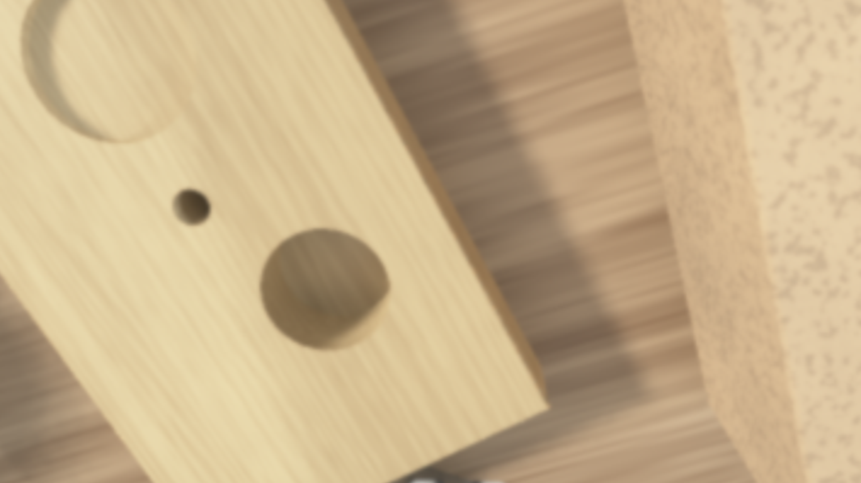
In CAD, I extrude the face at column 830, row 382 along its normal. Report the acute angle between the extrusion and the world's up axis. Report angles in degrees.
0
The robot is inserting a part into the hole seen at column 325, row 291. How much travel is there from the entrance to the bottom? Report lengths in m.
0.02
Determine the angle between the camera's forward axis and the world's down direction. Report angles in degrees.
18
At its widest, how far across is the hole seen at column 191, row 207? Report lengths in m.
0.01
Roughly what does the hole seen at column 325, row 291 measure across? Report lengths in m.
0.03
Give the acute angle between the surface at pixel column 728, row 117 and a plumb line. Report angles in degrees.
0
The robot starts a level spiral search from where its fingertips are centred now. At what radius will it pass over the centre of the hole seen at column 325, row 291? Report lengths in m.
0.04
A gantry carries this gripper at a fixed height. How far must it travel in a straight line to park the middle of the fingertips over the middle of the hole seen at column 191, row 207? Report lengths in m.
0.07
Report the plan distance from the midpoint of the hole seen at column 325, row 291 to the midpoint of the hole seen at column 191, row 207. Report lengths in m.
0.04
